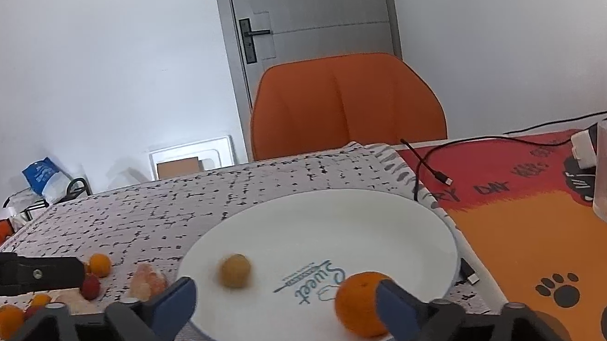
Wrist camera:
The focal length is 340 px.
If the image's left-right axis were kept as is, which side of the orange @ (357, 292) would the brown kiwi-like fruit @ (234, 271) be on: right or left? left
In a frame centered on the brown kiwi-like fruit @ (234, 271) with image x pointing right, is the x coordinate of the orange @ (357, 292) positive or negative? positive
